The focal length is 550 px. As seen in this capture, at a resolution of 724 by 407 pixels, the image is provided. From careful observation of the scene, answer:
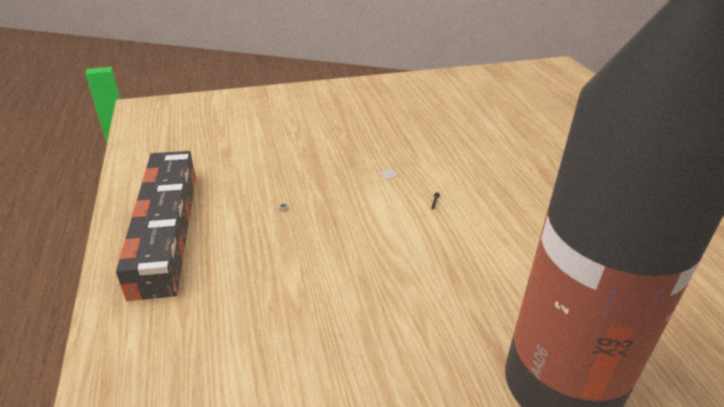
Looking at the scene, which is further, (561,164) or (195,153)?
(195,153)

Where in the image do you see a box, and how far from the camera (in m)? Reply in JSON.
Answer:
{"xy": [158, 228], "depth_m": 0.503}

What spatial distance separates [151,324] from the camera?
1.515ft

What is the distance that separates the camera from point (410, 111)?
776 millimetres

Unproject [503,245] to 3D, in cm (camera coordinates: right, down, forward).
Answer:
(14.1, 4.2, 54.9)

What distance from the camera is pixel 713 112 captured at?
0.246 m

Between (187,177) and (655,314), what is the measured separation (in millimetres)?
451

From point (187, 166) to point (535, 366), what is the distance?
0.402 meters

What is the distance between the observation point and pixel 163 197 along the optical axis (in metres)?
0.542

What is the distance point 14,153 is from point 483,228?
8.265ft

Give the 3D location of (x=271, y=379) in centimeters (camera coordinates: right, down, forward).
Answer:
(-6.9, 13.5, 42.0)

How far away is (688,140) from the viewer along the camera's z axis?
0.816ft

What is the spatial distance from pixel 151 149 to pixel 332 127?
232 mm

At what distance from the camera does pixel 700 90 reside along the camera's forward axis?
0.245m

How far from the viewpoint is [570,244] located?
1.024ft

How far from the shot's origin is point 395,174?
25.34 inches

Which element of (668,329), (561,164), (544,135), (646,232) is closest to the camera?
(646,232)

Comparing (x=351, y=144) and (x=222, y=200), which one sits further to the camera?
(x=351, y=144)
